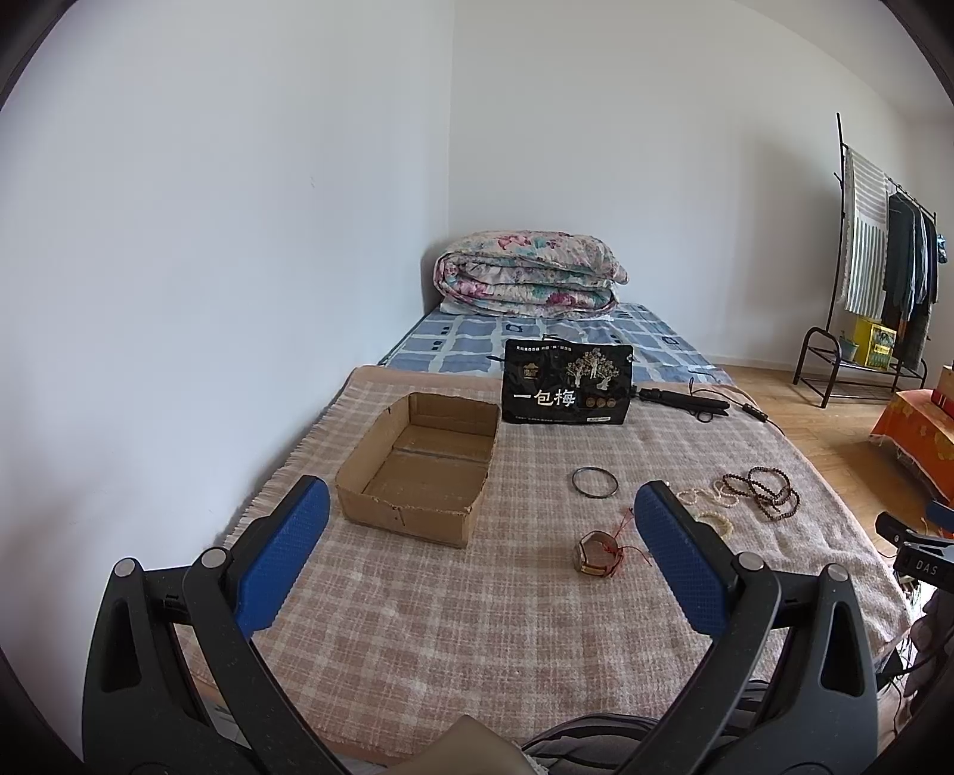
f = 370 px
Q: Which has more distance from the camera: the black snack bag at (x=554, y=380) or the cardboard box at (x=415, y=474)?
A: The black snack bag, it's more distant.
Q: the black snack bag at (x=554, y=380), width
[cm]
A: It measures about 14.7 cm.
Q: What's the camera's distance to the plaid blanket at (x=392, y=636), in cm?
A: It's about 28.3 cm away.
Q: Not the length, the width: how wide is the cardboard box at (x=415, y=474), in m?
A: Just about 0.188 m.
